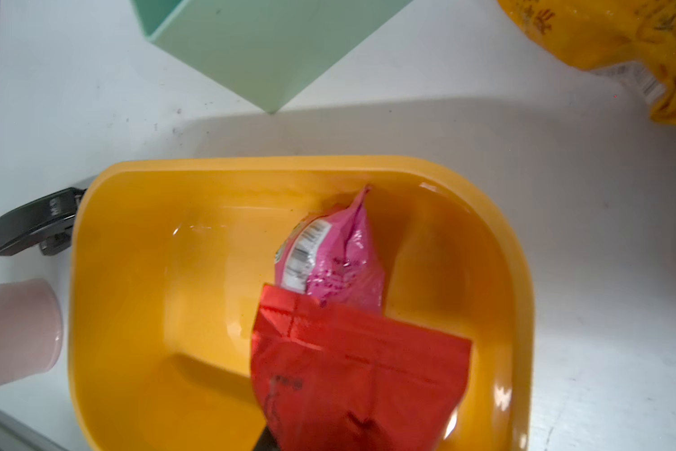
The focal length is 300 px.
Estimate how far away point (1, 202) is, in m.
0.340
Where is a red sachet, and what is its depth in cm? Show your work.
Position in the image: (347, 406)
Endpoints: (252, 386), (442, 436)
Apparent size = sqrt((442 - 252)**2 + (436 - 386)**2) = 196 px
Physical size ~ 4.2 cm
Distance = focal length * physical size / apparent size = 300 * 4.2 / 196 = 6.4 cm
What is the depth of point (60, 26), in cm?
29.4
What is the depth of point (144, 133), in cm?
25.0
